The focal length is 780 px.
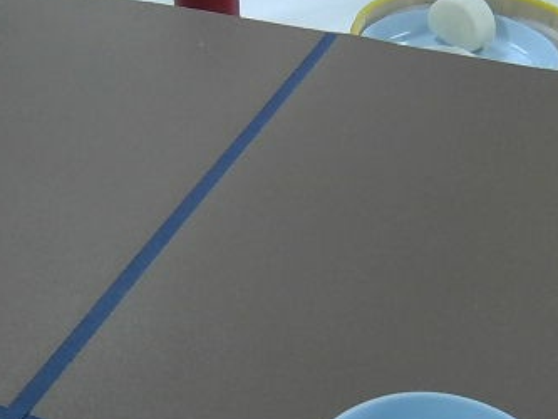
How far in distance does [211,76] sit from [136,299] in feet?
0.760

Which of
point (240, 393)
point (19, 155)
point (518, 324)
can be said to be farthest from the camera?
point (19, 155)

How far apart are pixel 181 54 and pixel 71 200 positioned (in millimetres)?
187

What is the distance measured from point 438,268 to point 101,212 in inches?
7.32

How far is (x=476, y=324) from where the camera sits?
1.175 feet

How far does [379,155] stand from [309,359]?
176mm

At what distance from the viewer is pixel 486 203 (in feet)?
1.431

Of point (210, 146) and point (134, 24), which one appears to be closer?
point (210, 146)

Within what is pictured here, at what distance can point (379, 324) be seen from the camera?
14.18 inches

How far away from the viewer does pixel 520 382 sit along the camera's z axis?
328 mm

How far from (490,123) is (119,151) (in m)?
0.235

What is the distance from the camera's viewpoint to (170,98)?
540 mm

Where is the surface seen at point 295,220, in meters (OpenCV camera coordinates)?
(0.009, 0.006, 0.428)

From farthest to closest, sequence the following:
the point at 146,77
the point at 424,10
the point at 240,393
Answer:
the point at 424,10 > the point at 146,77 > the point at 240,393

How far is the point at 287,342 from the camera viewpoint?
0.353 metres

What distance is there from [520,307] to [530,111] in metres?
0.195

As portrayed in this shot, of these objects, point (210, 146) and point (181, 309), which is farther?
point (210, 146)

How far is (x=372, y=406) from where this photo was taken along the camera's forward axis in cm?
21.4

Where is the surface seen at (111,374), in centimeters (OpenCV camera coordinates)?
(-7.3, 7.2, 33.9)

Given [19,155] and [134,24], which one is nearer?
[19,155]

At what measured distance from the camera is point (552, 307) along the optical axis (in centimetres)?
36.6

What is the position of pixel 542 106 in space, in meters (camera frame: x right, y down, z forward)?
(0.177, -0.069, 0.524)

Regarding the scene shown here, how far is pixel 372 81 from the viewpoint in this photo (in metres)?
0.555
